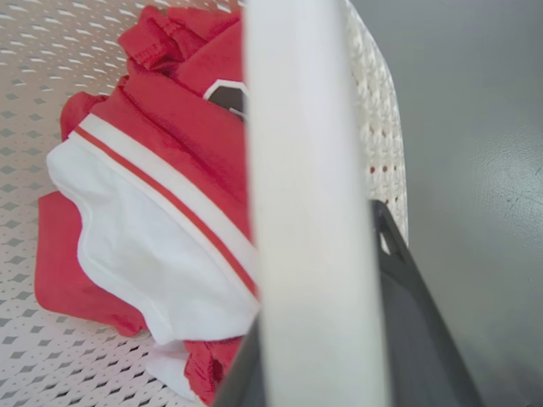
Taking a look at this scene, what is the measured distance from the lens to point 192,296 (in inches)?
5.97

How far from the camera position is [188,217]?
0.461ft

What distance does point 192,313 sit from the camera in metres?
0.154

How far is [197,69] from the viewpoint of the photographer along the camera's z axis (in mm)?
161

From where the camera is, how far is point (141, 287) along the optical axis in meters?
0.173
